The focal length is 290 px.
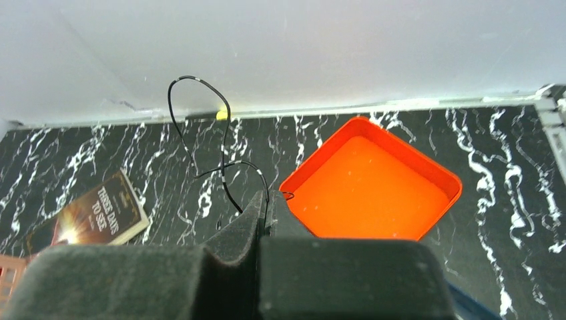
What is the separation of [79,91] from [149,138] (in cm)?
17.6

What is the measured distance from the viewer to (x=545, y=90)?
48.0 centimetres

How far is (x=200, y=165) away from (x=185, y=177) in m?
0.04

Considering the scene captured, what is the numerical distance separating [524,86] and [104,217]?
2.473ft

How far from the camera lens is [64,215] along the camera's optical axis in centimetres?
52.9

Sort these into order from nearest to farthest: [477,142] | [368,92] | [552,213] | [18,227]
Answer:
[552,213], [477,142], [368,92], [18,227]

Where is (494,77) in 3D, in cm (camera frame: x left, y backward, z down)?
(-34.5, -46.6, -13.9)

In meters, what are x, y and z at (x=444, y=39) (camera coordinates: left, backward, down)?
(-0.233, -0.414, -0.179)

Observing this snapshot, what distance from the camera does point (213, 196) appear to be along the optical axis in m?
0.50

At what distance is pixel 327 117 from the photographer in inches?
20.87

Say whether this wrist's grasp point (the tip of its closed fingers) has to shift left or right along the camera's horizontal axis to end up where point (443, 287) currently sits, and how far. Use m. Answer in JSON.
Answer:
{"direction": "right", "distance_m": 0.025}

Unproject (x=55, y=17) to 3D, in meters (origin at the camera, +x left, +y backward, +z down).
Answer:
(0.352, -0.442, -0.225)

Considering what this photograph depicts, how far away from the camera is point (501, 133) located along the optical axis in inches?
17.69

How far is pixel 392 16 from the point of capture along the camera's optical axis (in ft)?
1.28

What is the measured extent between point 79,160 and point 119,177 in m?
0.14

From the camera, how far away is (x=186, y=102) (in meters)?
0.59

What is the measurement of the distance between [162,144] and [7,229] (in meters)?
0.33

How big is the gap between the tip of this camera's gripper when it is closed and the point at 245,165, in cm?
37.3

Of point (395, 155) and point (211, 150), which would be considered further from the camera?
point (211, 150)

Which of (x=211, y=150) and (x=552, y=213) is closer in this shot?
(x=552, y=213)

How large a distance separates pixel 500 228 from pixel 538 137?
16.6 centimetres

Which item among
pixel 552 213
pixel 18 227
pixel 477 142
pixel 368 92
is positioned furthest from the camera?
pixel 18 227

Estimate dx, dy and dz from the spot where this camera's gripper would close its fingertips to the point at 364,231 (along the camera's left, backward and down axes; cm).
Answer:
(-12.5, -26.9, 8.2)

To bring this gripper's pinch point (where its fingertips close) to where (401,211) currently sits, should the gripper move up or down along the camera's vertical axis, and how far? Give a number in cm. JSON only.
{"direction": "down", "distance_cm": 5.3}

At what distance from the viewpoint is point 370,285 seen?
31mm

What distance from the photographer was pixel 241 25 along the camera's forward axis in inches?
16.69

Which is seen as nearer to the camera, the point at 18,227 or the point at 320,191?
the point at 320,191
